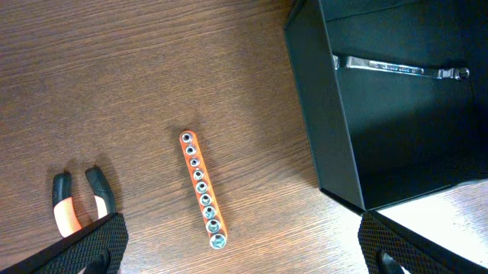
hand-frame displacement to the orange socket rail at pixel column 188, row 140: Left 5 centimetres; down 4 centimetres; forward 14 centimetres.
